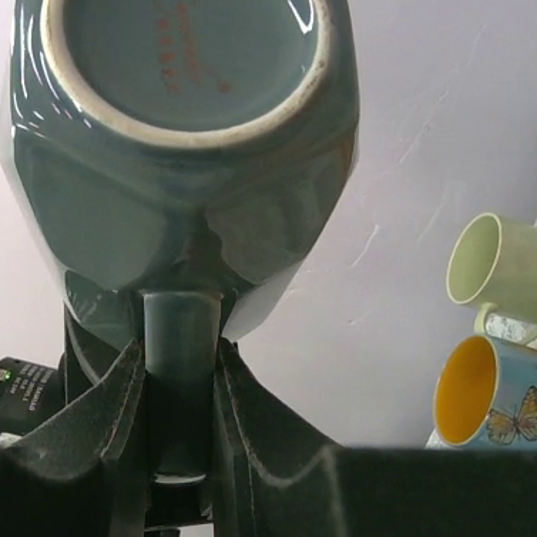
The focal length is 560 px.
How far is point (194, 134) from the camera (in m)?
0.082
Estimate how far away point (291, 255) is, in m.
0.105
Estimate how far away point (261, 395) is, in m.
0.102
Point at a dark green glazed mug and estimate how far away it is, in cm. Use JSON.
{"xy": [178, 134], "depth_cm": 8.2}
